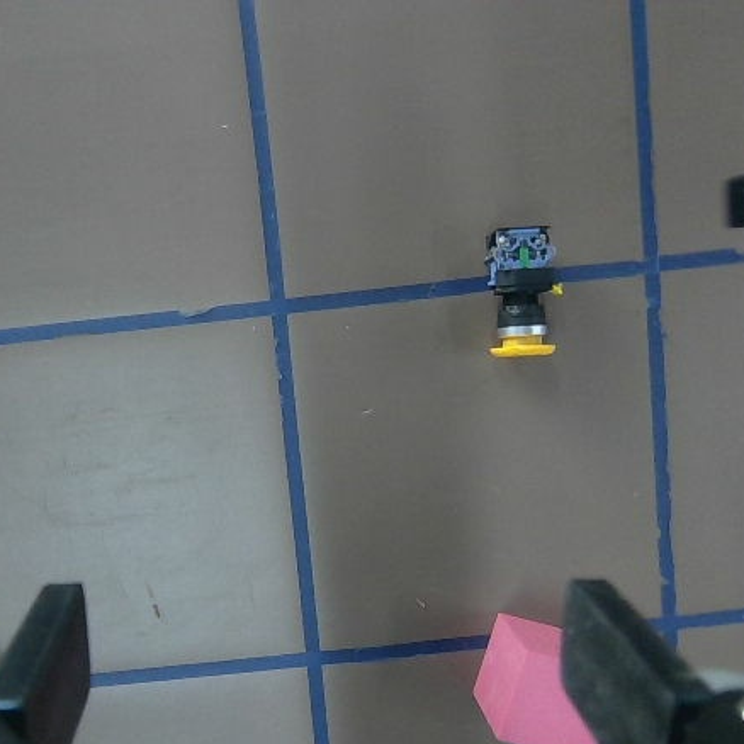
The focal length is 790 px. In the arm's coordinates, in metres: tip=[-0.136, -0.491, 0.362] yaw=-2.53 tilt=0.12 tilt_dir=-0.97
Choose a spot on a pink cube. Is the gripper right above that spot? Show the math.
Pink cube: at (527, 705)
Going straight down, the gripper lands at: (297, 418)
Offset right in the picture ≈ 0.133 m
Offset up in the picture ≈ -0.167 m
Picture right, in the arm's axes = (cos(yaw), sin(yaw)) = (cos(-2.53), sin(-2.53)) = (-0.819, -0.574)
Picture up, in the arm's axes = (-sin(yaw), cos(yaw)) = (0.574, -0.819)
Move = offset right * picture right + offset up * picture up = 0.133 * (-0.819, -0.574) + (-0.167) * (0.574, -0.819) = (-0.205, 0.060) m
New position = tip + move = (-0.136, -0.491) + (-0.205, 0.060) = (-0.341, -0.431) m
Distance to move = sqrt((-0.205)^2 + 0.060^2) = 0.214 m
Lined up (within 0.02 m)? 0.214 >= 0.02, so no
